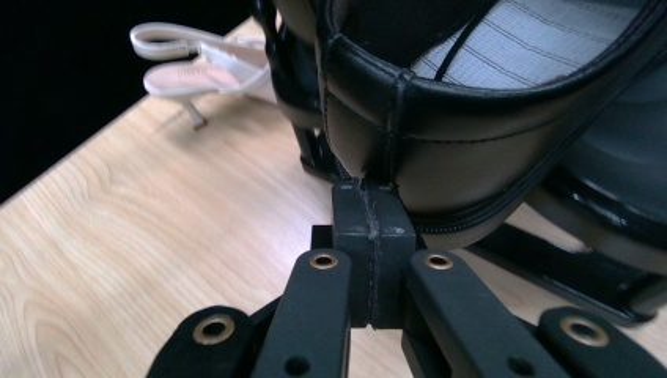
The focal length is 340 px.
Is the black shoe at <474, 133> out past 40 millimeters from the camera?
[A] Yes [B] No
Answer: A
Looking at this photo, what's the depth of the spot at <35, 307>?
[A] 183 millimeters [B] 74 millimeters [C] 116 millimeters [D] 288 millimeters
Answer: D
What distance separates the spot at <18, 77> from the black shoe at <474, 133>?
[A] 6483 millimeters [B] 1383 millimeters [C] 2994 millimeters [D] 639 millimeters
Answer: D
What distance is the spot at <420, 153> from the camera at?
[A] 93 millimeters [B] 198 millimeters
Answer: A
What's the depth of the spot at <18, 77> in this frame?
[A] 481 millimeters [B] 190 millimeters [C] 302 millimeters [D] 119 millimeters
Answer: A
